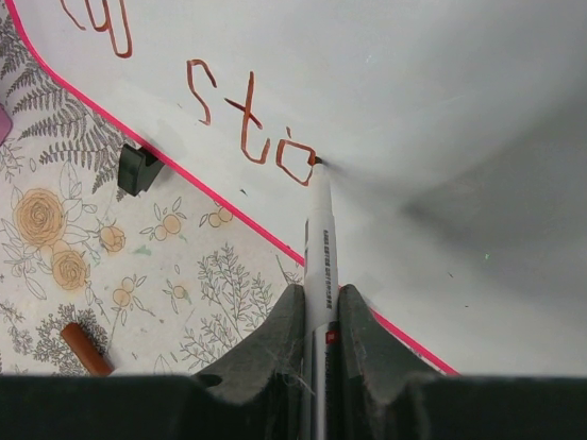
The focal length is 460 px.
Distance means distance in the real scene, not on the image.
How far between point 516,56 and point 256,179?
0.444 feet

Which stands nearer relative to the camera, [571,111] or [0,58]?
[571,111]

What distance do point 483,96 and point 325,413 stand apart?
0.091 m

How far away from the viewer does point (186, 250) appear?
29.4cm

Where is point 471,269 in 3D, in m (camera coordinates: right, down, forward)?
(0.068, 0.019, 0.171)

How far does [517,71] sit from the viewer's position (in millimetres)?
112

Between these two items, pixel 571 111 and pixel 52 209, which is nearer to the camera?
pixel 571 111

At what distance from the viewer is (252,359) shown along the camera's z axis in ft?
0.280

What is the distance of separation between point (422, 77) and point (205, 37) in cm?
8.9

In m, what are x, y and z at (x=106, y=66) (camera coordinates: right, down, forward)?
(-0.092, -0.076, 0.238)

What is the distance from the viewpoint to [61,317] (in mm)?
319

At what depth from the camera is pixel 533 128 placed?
0.391 feet

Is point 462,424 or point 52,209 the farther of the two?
point 52,209

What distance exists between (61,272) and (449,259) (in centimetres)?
26.0

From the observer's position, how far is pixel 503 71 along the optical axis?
0.114m

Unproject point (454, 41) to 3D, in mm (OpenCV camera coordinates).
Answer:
(42, -46, 118)

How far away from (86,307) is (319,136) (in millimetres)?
222

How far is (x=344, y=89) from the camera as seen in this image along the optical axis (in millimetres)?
152

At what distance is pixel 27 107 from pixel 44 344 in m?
0.162

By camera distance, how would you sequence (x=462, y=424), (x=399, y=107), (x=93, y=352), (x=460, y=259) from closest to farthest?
(x=462, y=424)
(x=399, y=107)
(x=460, y=259)
(x=93, y=352)

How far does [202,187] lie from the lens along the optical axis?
0.865 ft

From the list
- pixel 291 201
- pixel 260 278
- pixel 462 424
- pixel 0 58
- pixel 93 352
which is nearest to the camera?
pixel 462 424

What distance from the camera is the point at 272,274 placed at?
27.9 centimetres
